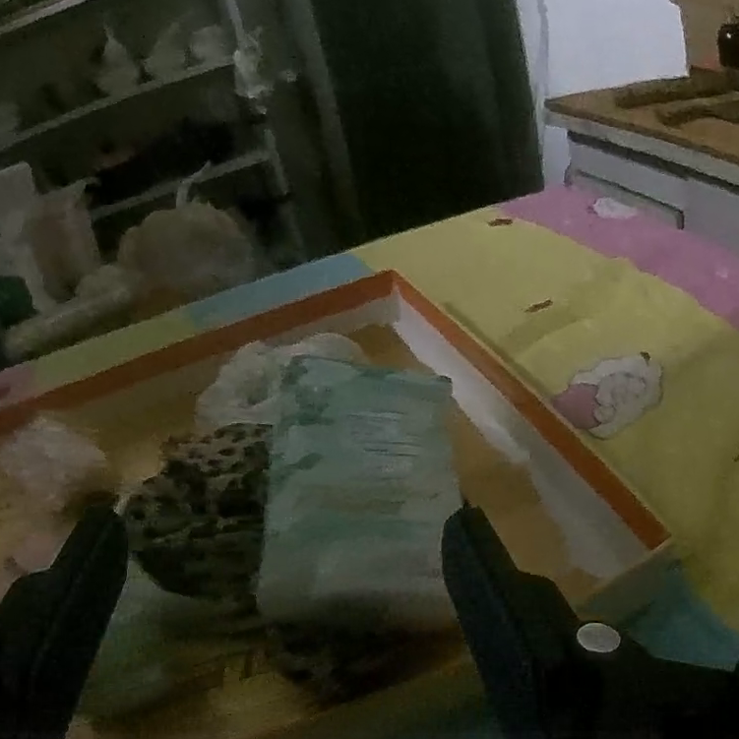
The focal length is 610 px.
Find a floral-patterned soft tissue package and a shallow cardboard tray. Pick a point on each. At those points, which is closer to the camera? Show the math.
Floral-patterned soft tissue package: pixel (364, 491), depth ≈ 15.2 cm
Shallow cardboard tray: pixel (567, 518), depth ≈ 20.0 cm
Compare the depths: 15.2 < 20.0
Closer to the camera: floral-patterned soft tissue package
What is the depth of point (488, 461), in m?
0.239
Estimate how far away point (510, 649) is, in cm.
7.5
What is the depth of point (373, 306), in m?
0.345
